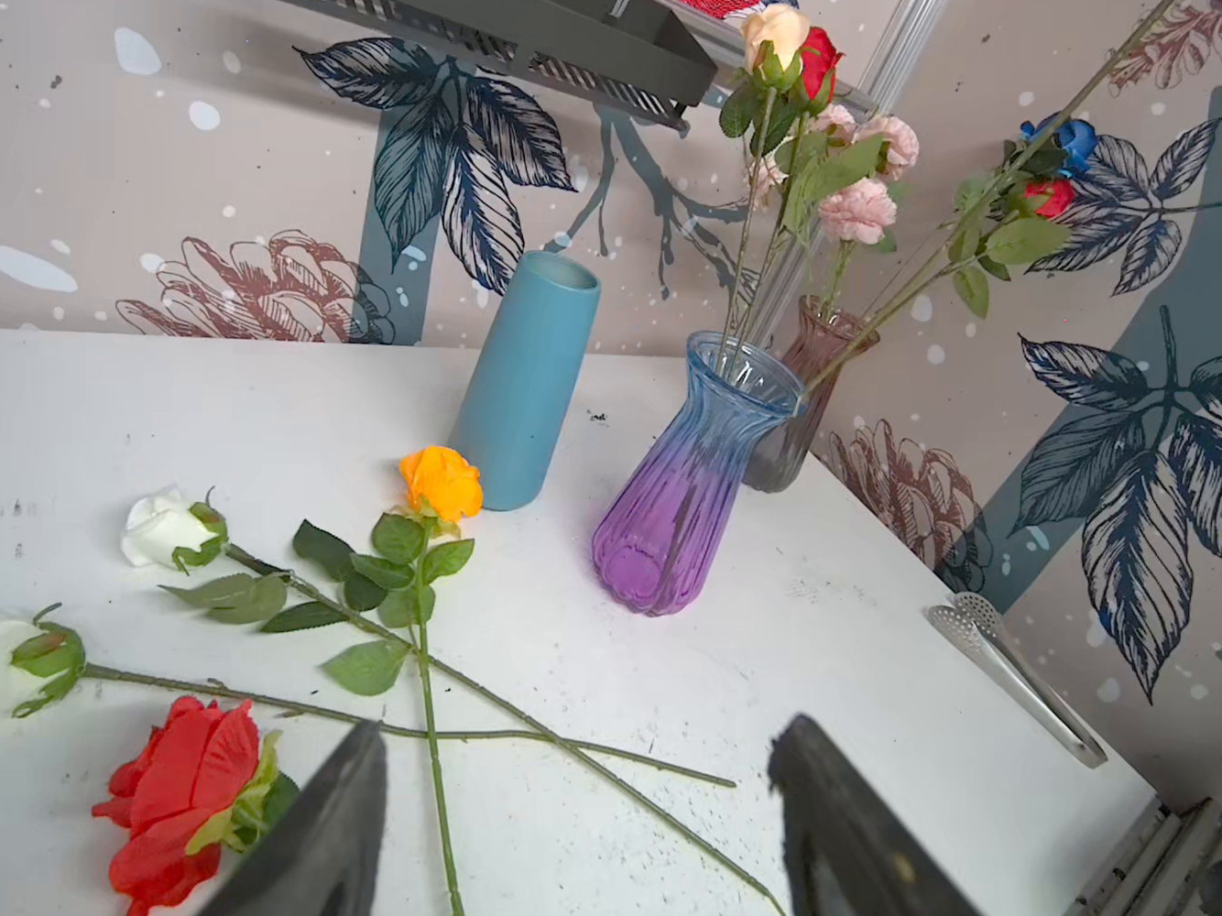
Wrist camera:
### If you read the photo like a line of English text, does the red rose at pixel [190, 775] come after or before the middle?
before

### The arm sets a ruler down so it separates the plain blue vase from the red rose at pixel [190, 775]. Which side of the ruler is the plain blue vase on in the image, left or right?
right

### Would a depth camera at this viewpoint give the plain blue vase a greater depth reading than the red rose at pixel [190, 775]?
yes

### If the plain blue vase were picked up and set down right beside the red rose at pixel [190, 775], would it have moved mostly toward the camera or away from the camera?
toward the camera

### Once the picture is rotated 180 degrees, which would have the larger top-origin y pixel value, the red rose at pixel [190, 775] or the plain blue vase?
the plain blue vase

